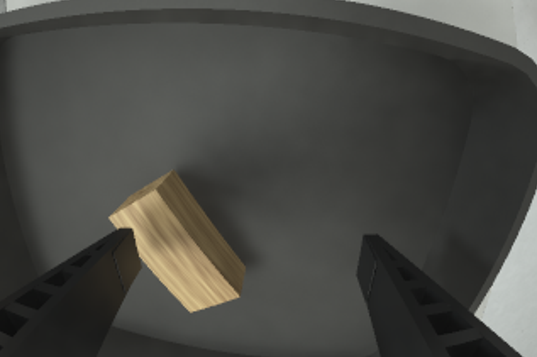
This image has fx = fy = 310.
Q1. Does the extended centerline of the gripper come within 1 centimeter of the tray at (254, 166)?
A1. No.

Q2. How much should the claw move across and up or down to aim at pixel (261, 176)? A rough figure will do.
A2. Right 0 centimeters, up 2 centimeters.

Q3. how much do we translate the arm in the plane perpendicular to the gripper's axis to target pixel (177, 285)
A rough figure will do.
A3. Left 3 centimeters, down 2 centimeters.

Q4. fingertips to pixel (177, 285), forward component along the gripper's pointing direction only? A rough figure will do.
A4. About 1 centimeter.

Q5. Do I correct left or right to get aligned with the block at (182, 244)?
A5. Left.

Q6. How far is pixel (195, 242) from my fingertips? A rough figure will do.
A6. About 2 centimeters.

